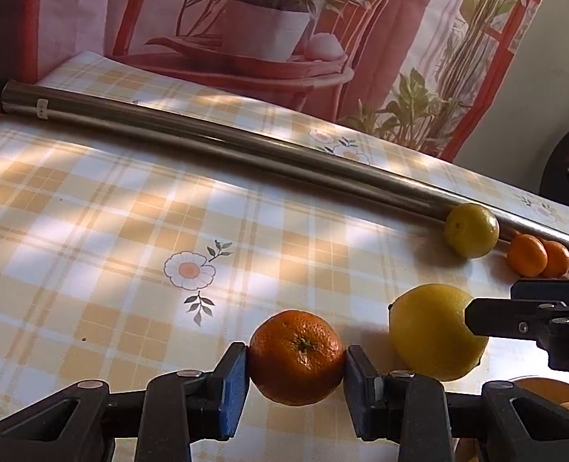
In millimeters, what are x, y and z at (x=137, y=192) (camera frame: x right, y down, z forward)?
(-105, -28, 310)

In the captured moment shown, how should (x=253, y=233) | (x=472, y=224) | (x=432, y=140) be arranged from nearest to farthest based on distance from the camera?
(x=253, y=233), (x=472, y=224), (x=432, y=140)

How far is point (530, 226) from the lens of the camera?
1.294 ft

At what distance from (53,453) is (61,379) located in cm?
15.0

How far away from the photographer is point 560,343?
0.481 ft

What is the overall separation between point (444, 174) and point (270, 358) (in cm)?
41.1

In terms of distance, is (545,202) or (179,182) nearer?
(179,182)

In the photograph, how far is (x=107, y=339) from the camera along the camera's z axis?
0.713ft

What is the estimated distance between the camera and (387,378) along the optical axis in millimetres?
110

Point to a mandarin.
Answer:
(297, 356)

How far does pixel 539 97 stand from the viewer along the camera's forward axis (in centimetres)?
136.0

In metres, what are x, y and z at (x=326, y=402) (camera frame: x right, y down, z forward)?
(0.023, 0.092, 0.229)

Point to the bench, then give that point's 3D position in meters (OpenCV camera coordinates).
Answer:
(61, 261), at (-0.133, 0.017, 0.244)

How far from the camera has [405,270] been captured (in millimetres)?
331

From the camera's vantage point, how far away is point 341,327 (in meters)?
0.273

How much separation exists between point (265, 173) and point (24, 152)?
199 mm

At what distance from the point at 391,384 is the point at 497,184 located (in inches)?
19.52

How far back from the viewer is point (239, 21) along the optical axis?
0.585 m

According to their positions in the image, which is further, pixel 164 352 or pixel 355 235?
pixel 355 235
